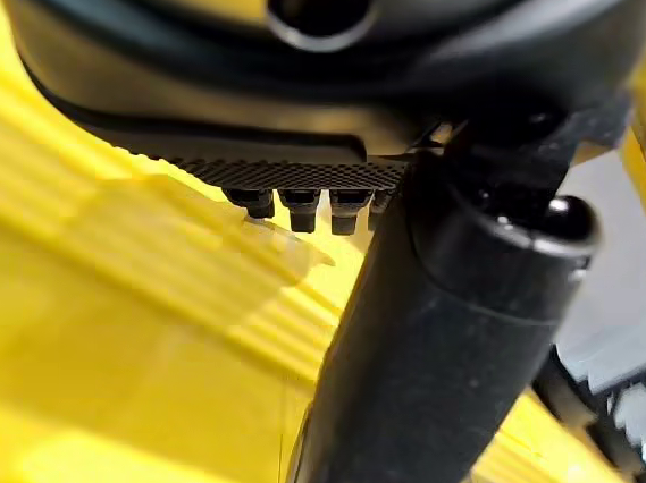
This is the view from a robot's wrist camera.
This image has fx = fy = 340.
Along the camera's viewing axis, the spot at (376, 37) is 5 centimetres out.
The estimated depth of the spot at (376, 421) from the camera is 8 centimetres.
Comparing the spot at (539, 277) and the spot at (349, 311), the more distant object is the spot at (349, 311).
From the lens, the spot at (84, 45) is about 5 centimetres away.
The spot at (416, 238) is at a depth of 7 centimetres.
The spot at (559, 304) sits 7 centimetres from the camera.
